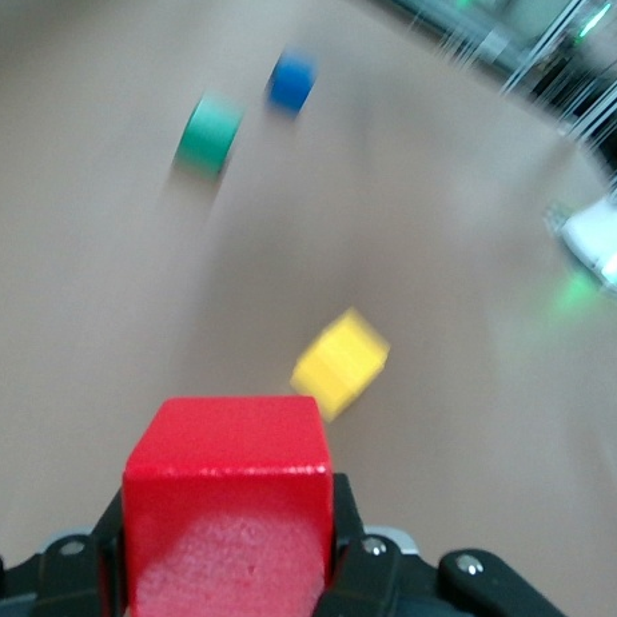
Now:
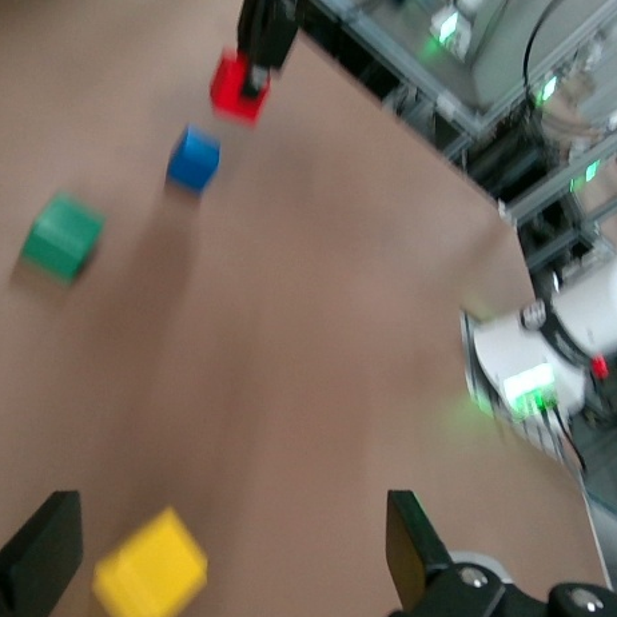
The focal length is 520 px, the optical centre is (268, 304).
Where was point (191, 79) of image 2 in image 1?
[266, 32]
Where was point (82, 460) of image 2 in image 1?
[260, 298]
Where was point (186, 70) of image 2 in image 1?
[260, 25]
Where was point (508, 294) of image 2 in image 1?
[586, 193]
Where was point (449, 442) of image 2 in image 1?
[559, 310]
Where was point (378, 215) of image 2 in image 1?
[451, 134]
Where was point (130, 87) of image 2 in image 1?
[220, 39]
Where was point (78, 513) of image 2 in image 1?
on the gripper
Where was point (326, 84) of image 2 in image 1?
[378, 33]
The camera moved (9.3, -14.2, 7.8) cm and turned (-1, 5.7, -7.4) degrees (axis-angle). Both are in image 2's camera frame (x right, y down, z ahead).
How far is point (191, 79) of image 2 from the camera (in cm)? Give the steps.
In image 1: (266, 32)
Lens distortion: small
Corrected for the turn = (266, 32) rotated by (1, -5.7, 7.4) degrees = (250, 18)
Shift in y = 18 - 79 = -61 px
Pixels from centre = 18 - 304 = -286 px
Depth = (focal length * move down - pixels from centre * move ahead) / shift = (520 * (-14.2) - (-286) * 7.8) / (-61) = (-7384 - (-2230.8)) / (-61) = -5153.2 / (-61) = 84.5 cm
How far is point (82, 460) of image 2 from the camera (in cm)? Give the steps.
In image 1: (260, 298)
Lens distortion: small
Corrected for the turn = (260, 298) rotated by (1, -5.7, 7.4) degrees = (210, 285)
Shift in y = 285 - 460 = -175 px
Pixels from centre = 285 - 304 = -19 px
Depth = (focal length * move down - pixels from centre * move ahead) / shift = (520 * (-14.2) - (-19) * 7.8) / (-175) = (-7384 - (-148.2)) / (-175) = -7235.8 / (-175) = 41.3 cm
